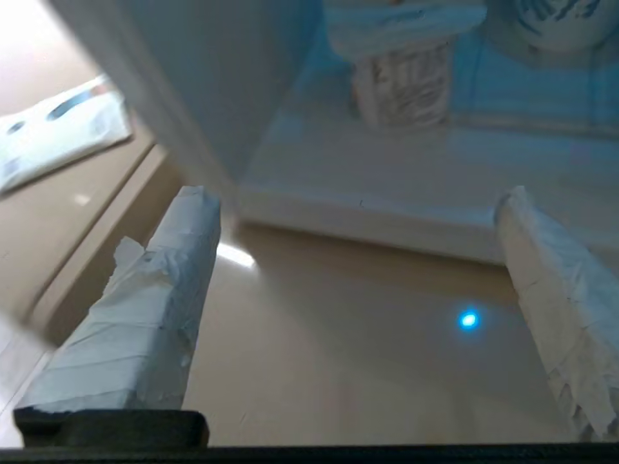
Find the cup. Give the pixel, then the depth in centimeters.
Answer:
(402, 84), 20.4 centimeters

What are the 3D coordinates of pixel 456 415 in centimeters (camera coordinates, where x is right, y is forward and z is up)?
(7.3, 20.6, -9.2)

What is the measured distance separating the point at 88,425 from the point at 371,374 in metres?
0.18

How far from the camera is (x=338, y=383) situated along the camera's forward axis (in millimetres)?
228

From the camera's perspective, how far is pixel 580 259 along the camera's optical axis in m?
0.09

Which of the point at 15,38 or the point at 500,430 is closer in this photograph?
the point at 500,430

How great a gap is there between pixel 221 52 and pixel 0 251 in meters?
0.26

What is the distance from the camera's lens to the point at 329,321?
0.24m

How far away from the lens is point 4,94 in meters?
0.45

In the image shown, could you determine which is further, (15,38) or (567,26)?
(15,38)

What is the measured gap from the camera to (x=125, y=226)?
288mm

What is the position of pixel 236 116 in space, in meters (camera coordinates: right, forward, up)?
(-0.038, 0.224, 0.061)

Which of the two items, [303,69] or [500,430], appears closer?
[500,430]

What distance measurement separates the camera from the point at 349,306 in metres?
0.25

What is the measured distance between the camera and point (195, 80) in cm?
19.3

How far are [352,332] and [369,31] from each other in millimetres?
156

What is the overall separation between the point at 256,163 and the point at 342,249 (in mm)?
75

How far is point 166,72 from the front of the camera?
7.17 inches
